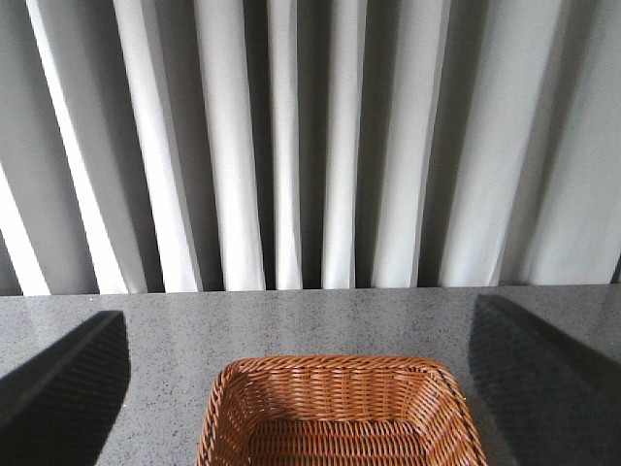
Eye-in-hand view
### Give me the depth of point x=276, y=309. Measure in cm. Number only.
68.0

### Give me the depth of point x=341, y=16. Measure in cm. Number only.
54.1

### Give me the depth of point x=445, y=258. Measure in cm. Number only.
72.8

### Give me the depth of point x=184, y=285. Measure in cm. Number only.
71.6

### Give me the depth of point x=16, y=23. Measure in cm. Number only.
56.2

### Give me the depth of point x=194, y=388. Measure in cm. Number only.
55.5

